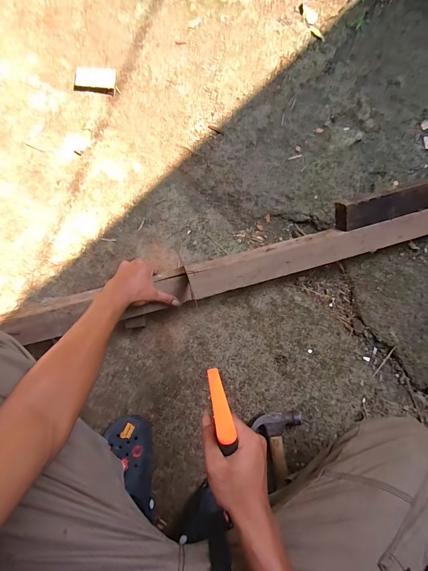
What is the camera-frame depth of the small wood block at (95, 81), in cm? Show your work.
Opposite edges: (74, 78), (116, 81)
Physical span parallel to the image plane ≈ 11.3 cm
Span in pixels = √((116 − 74)² + (81 − 78)²) = 42 px
Focal length ≈ 300 px
Depth = focal length × physical span ÷ span in pixels = 300 × 11.3 ÷ 42 = 80.7 cm
